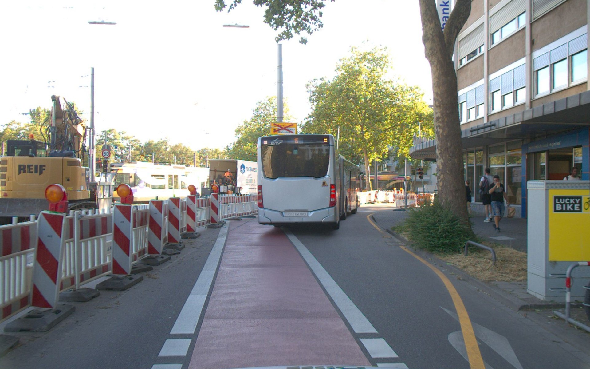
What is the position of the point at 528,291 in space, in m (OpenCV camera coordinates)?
(3.22, 1.48, 7.00)

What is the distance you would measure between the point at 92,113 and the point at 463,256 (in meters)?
26.4

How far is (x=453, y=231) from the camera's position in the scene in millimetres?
11135

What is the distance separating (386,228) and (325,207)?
491 cm

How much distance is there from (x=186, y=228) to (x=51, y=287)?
352 inches

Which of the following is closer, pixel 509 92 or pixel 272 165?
pixel 272 165

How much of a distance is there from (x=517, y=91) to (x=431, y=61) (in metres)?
10.2

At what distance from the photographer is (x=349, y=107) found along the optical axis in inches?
1774

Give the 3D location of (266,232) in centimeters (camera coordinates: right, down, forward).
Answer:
(-110, 162, 1656)

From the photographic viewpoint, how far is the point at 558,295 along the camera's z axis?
650 cm

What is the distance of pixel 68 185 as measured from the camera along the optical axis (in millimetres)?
16603

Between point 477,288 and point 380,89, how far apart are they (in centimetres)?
4149

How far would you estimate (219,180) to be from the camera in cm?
3287

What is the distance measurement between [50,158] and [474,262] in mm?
13293

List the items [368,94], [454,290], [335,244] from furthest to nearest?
[368,94]
[335,244]
[454,290]

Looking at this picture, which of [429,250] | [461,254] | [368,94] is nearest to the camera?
[461,254]

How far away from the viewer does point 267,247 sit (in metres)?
12.3

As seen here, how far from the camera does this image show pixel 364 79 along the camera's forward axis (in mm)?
47042

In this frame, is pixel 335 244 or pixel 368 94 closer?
pixel 335 244

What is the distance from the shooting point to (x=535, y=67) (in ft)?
60.9

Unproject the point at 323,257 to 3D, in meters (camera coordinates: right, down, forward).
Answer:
(0.52, 1.58, 10.77)

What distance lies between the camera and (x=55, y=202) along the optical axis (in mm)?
15512

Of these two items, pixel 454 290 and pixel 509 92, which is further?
pixel 509 92
